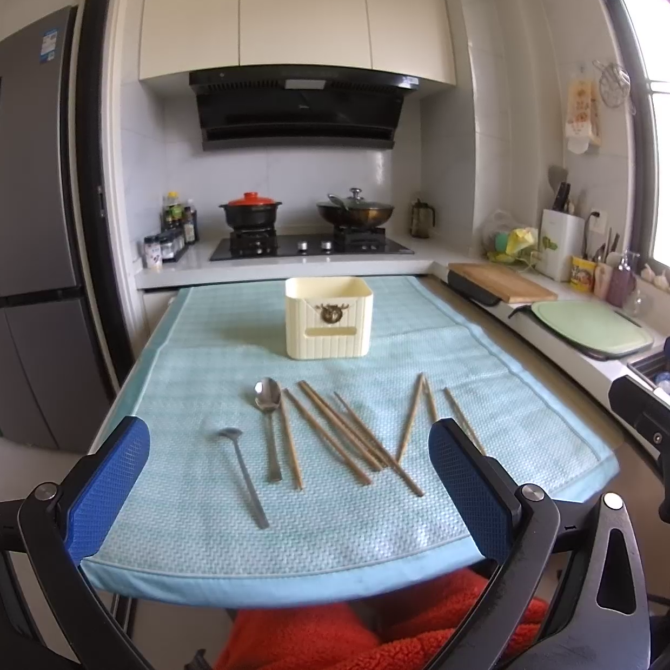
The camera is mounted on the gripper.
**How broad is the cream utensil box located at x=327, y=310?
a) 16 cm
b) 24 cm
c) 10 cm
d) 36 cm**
a

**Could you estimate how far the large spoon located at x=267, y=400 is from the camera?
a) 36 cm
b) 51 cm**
b

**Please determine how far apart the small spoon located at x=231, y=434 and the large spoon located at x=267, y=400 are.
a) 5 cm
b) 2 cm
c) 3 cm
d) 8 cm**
d

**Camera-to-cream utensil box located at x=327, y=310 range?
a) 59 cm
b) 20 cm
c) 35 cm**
a

